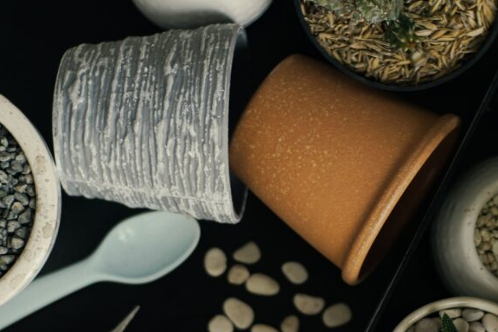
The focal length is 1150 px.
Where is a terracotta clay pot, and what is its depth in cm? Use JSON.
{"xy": [338, 160], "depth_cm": 52.9}
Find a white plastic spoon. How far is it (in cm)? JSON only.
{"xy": [110, 261], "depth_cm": 58.9}
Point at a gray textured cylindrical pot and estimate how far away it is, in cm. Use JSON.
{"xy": [150, 123], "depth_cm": 52.4}
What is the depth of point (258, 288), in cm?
59.5
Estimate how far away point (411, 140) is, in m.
0.524
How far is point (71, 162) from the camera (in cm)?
53.4
